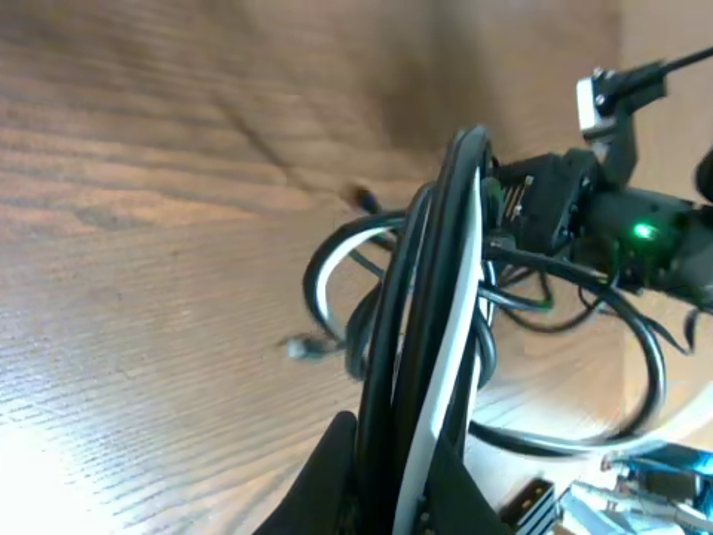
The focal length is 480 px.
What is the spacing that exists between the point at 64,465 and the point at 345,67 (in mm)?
316

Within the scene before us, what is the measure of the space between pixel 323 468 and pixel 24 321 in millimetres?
231

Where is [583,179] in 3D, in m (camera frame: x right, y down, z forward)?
(0.137, -0.054, 0.283)

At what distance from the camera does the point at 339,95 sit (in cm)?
37.2

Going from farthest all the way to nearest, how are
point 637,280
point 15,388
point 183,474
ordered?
point 183,474 > point 637,280 > point 15,388

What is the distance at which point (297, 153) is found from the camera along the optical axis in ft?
1.140

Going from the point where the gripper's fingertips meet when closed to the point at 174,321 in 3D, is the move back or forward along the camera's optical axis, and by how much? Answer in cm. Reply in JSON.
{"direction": "forward", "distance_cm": 19.7}

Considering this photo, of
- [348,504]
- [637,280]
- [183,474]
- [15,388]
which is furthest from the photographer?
[183,474]

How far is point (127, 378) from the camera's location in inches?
10.83

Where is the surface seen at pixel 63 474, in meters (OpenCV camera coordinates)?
(-0.151, 0.107, 0.256)

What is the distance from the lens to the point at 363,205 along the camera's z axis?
395 millimetres

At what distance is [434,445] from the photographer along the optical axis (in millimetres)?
75

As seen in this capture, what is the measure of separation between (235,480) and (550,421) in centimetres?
49.6

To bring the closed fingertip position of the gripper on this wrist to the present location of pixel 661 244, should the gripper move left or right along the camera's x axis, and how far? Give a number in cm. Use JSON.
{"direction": "right", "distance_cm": 16.8}

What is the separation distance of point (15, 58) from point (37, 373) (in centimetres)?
15.1

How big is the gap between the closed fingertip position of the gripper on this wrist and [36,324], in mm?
220

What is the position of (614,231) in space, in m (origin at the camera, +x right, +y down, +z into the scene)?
(0.154, -0.022, 0.278)

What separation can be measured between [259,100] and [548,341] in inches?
20.01

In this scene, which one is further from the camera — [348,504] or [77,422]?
[77,422]

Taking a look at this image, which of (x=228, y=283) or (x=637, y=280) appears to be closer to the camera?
(x=637, y=280)

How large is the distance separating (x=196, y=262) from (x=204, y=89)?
105 mm

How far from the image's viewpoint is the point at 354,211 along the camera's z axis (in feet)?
1.275

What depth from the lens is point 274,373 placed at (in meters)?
0.342

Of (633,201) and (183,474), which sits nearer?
(633,201)

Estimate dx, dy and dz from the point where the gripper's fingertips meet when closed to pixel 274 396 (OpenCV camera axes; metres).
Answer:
(-0.062, 0.056, 0.248)

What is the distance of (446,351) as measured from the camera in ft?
0.254

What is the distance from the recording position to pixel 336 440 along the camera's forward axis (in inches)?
3.11
